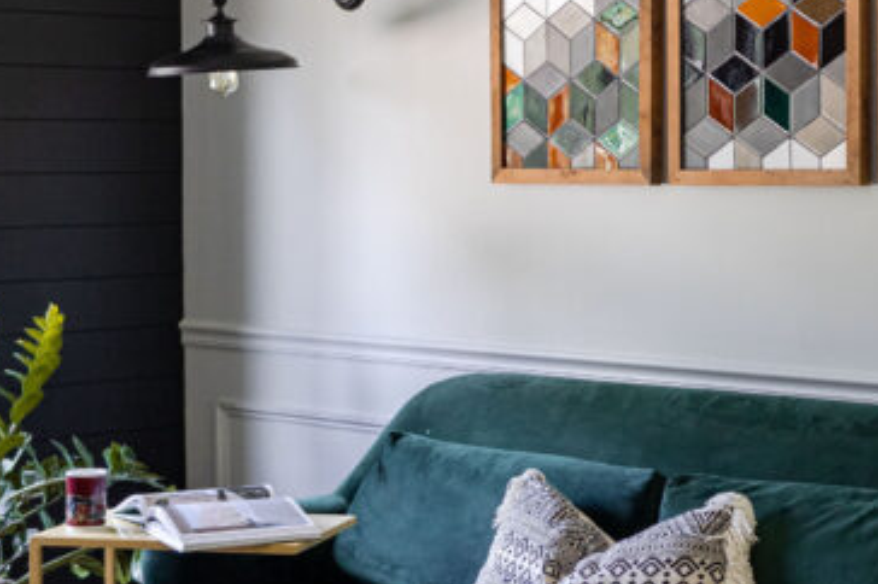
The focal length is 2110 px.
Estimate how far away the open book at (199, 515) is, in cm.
393.2
